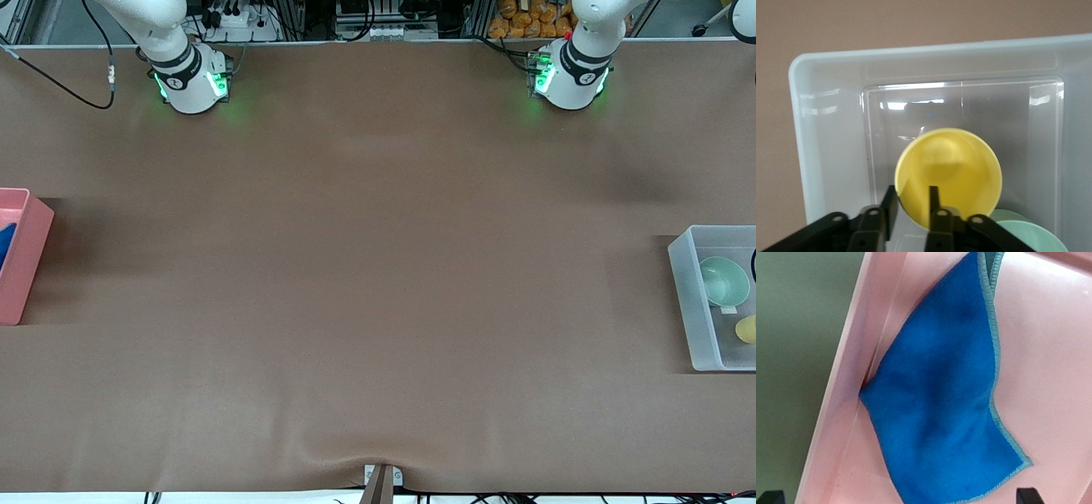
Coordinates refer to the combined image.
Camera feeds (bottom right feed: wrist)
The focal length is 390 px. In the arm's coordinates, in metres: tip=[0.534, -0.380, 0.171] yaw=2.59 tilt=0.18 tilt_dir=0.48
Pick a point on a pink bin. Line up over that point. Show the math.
Pink bin: at (907, 310)
Spot straight below the gripper: (930, 374)
Gap right in the image ≈ -0.020 m
Gap up in the image ≈ 0.048 m
Image right, in the arm's axes = (cos(yaw), sin(yaw)) = (cos(2.59), sin(2.59)) = (-0.852, 0.524)
Image up, in the arm's axes = (-sin(yaw), cos(yaw)) = (-0.524, -0.852)
Move = gap right × image right + gap up × image up = -0.020 × (-0.852, 0.524) + 0.048 × (-0.524, -0.852) = (-0.008, -0.051) m
New position = tip + move = (0.534, -0.380) + (-0.008, -0.051) = (0.526, -0.431) m
Length of the move = √((-0.008)² + (-0.051)²) = 0.052 m
Lined up before the move (within 0.02 m)? 0.052 ≥ 0.02, so no
